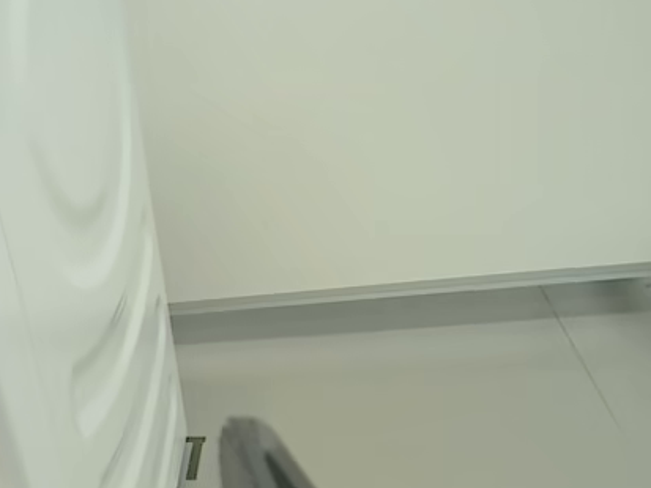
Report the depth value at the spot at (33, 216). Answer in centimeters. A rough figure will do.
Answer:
The spot at (33, 216) sits about 40 centimeters away.
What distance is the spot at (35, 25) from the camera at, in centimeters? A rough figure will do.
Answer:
Around 42 centimeters.
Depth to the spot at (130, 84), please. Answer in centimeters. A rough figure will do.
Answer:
Close to 65 centimeters.
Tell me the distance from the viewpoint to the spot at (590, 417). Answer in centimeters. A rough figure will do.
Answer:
92 centimeters, roughly.
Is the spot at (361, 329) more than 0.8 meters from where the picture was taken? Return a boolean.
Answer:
true
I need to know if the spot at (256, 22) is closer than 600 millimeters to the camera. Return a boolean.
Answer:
false
